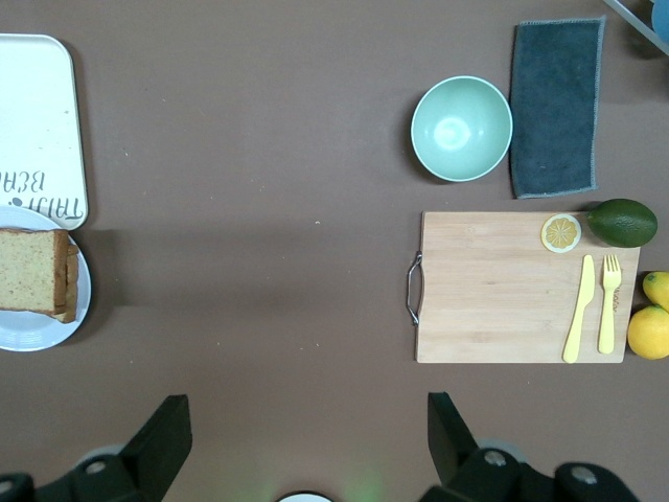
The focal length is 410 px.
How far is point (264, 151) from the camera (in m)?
0.579
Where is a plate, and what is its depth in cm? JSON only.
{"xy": [26, 332], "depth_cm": 60.3}
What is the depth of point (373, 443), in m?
0.672
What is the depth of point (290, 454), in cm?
67.6
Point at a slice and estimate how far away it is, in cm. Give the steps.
Location: (33, 256)
Edge pixels: (34, 231), (34, 311)
Size in the image = 311 - 231 = 80 px
Actual size ≈ 10.6 cm
Distance from the camera = focal length · actual size / size in the image = 410 · 10.6 / 80 = 54.3 cm
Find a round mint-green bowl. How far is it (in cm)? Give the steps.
Location: (463, 120)
Edge pixels: (462, 76), (462, 181)
Size in the image = 181 - 76 = 105 px
Actual size ≈ 13.4 cm
Distance from the camera = focal length · actual size / size in the image = 410 · 13.4 / 105 = 52.3 cm
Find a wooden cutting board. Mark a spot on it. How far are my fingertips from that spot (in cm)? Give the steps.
Where the fingertips would meet: at (310, 400), depth ≈ 16.4 cm
Wooden cutting board: at (498, 302), depth ≈ 61.6 cm
Ahead = object depth - fingertip depth = 61.6 - 16.4 = 45.2 cm
Right of the fingertips ≈ 25.7 cm
Down from the fingertips ≈ 1.7 cm
Total distance = √(ahead² + right² + down²) = √(45.2² + 25.7² + 1.7²) = 52.0 cm
